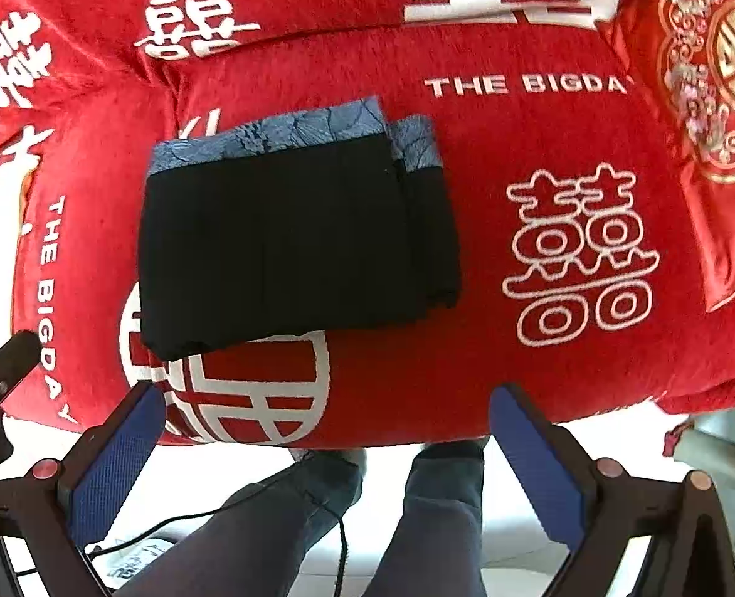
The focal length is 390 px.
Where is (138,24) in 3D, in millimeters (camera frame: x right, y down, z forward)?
(-306, -376, 361)

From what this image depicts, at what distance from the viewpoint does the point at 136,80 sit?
1.453 feet

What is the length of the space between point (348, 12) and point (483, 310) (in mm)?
374

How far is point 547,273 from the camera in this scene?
35.2 cm

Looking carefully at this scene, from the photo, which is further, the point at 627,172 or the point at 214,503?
the point at 214,503

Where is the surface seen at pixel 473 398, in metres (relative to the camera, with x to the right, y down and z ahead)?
(0.106, 0.099, 0.366)

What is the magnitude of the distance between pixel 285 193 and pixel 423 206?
0.384 feet

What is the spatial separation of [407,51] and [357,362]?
0.368 metres

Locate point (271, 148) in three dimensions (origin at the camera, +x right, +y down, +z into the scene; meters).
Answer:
(-0.084, -0.134, 0.321)

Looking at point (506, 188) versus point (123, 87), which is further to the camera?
point (123, 87)

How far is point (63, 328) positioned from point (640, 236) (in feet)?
2.349

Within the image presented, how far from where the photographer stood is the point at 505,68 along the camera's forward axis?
15.17 inches

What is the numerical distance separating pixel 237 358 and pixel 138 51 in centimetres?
44.8

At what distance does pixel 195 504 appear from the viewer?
2.858 ft

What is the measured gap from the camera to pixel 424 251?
0.308m

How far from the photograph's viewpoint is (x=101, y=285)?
16.01 inches

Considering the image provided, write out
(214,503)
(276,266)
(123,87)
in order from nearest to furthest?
(276,266)
(123,87)
(214,503)

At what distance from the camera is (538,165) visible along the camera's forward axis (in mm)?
363

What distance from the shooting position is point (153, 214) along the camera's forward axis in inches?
12.69

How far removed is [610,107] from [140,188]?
614mm

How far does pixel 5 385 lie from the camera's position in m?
0.106

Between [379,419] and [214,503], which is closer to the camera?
[379,419]

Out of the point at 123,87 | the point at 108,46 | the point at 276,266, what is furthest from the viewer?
the point at 123,87
